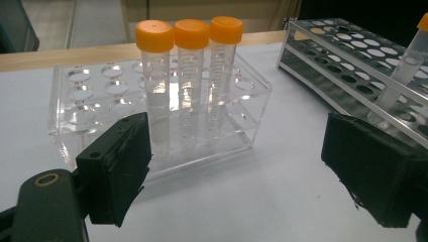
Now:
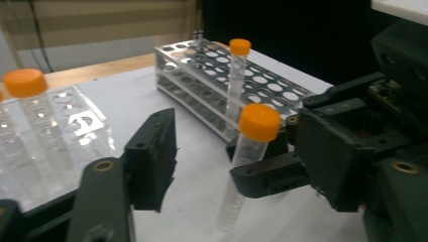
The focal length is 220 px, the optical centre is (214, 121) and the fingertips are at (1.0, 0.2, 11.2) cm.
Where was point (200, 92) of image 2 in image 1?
[338, 75]
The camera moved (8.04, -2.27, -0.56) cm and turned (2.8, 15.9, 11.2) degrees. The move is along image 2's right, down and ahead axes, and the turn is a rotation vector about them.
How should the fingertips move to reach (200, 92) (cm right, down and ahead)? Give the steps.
Same point in image 1: (338, 75)
Lens distortion: small
With the camera's turn undone = (338, 75) rotated by (-2.8, -15.9, -11.2) degrees = (258, 75)
Parallax in x = 258 − 200 = 58 px
Pixels from centre = 258 − 214 = 44 px
Depth = (focal length × move right − pixels from centre × move ahead) / parallax = (220 × 8.04 − 44 × (-0.56)) / 58 = (1768.8 − (-24.64)) / 58 = 1793.44 / 58 = 30.9 cm
Right of the camera = (x − centre x) × depth / focal length = (200 − 214) × 30.9 / 220 = -2.0 cm
Down from the camera = (y − centre y) × depth / focal length = (92 − 121) × 30.9 / 220 = -4.1 cm
From the fingertips = (right, down, depth) − fingertips = (-2.0, -4.1, 30.9) − (1.0, 0.2, 11.2) = (-3.0, -4.3, 19.7) cm
Would the fingertips close on that exact spot? no
